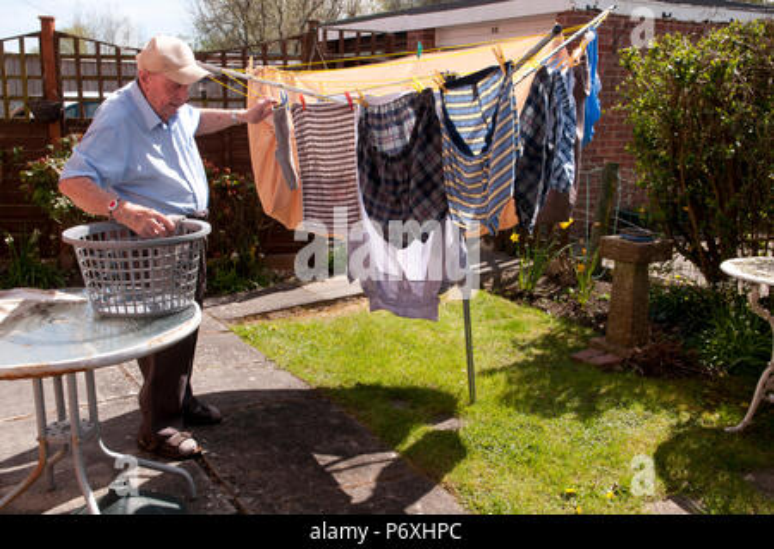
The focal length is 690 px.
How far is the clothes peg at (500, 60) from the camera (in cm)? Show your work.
Edge pixels: (493, 45), (504, 71)
Real size ≈ 12.7 cm
Size in the image = sqrt((504 - 493)^2 + (71 - 45)^2) = 28 px
Distance = focal length * real size / size in the image = 690 * 12.7 / 28 = 313.0 cm
